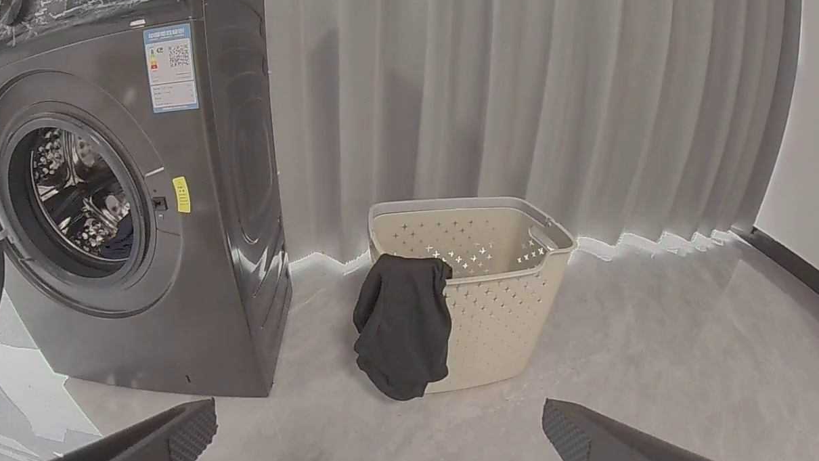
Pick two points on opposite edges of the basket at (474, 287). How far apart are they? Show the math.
Real span ≈ 41.9 cm
Edges: (469, 198), (481, 384)
Span in pixels = √((481 - 469)² + (384 - 198)²) = 186 px
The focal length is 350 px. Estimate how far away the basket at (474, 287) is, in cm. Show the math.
Depth = focal length · real span / span in pixels = 350 · 41.9 / 186 = 78.8 cm
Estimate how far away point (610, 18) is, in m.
0.833
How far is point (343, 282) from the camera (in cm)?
109.6
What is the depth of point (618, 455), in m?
0.063
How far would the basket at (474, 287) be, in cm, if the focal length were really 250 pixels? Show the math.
Depth = focal length · real span / span in pixels = 250 · 41.9 / 186 = 56.3 cm
